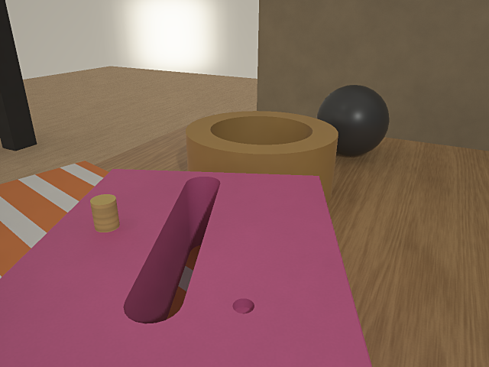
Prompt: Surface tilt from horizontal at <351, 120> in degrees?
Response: 76 deg

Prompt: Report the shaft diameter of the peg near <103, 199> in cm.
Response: 1 cm

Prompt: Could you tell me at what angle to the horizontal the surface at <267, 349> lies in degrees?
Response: 0 deg

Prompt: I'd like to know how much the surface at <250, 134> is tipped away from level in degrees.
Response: 90 deg

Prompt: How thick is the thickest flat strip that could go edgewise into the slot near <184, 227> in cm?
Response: 2 cm

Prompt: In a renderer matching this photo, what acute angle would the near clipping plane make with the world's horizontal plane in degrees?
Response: 66 deg

